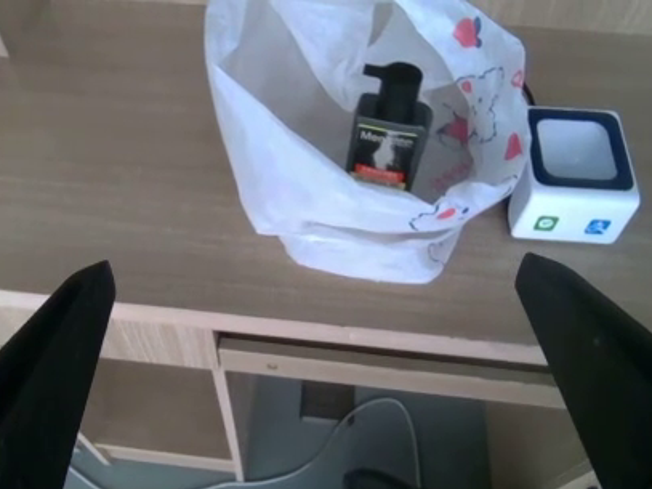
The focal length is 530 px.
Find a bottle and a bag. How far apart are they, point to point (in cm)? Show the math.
Bottle: pixel (394, 117), depth: about 41.9 cm
Bag: pixel (290, 48), depth: about 52.3 cm
Gap in the image plane: about 13.0 cm
Depth gap = 52.3 - 41.9 = 10.4 cm
Straight-line distance = sqrt(gap in the image plane^2 + depth gap^2) = sqrt(13.0^2 + 10.4^2) = 16.6 cm
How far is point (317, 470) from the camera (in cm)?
106.4
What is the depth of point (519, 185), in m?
0.468
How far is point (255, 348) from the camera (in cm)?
52.9
